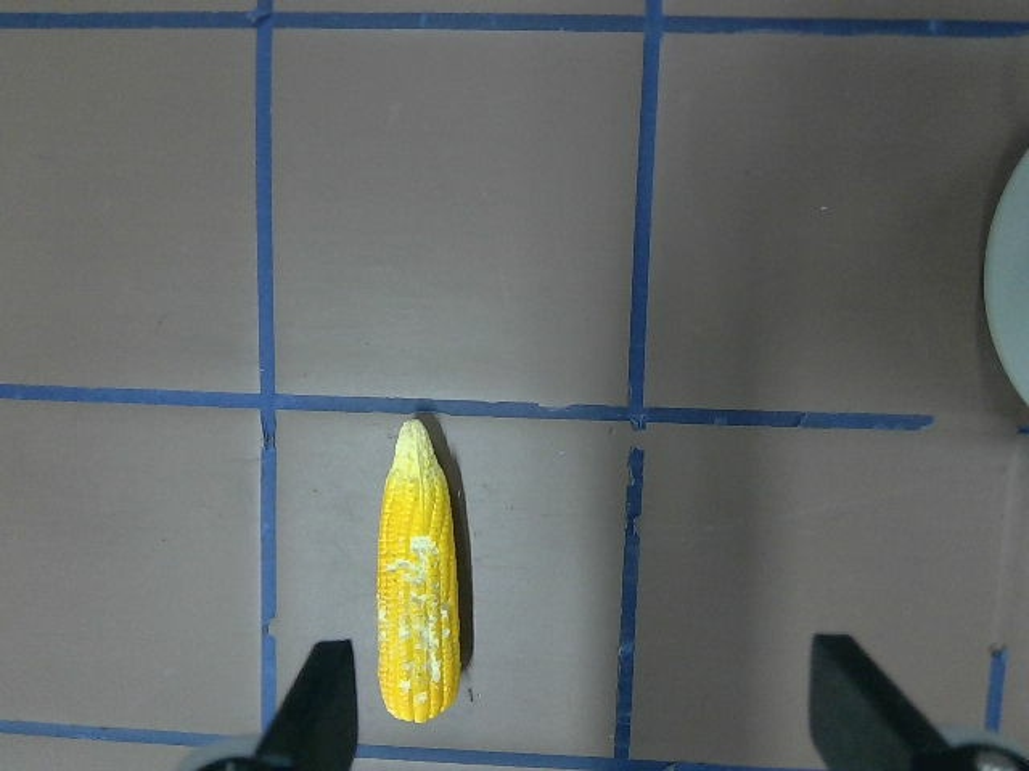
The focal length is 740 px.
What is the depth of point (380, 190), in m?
0.468
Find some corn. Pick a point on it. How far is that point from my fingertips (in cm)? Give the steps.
Where the fingertips would meet: at (576, 654), depth ~ 16.0 cm
Corn: at (415, 593), depth ~ 45.9 cm
Ahead = object depth - fingertip depth = 45.9 - 16.0 = 29.9 cm
Right of the fingertips ~ -7.7 cm
Down from the fingertips ~ 7.1 cm
Distance = sqrt(ahead**2 + right**2 + down**2) = sqrt(29.9**2 + (-7.7)**2 + 7.1**2) = 31.7 cm
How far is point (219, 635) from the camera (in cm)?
50.7
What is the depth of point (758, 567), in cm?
48.2
